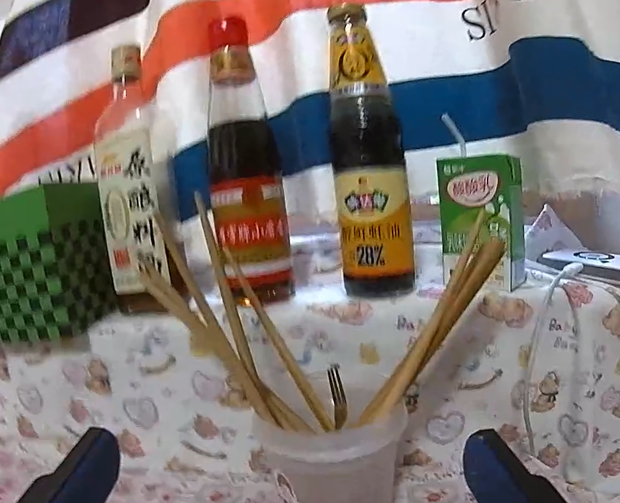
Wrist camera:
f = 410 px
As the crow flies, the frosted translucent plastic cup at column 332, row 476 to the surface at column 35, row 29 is 49.1 cm.
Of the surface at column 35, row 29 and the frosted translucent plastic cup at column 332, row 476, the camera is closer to the frosted translucent plastic cup at column 332, row 476.
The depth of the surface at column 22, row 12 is 29.8 cm.
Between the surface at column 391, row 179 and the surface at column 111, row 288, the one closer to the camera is the surface at column 391, row 179.
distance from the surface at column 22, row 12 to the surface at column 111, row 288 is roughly 32.7 cm
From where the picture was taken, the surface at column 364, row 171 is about 29.9 cm away.
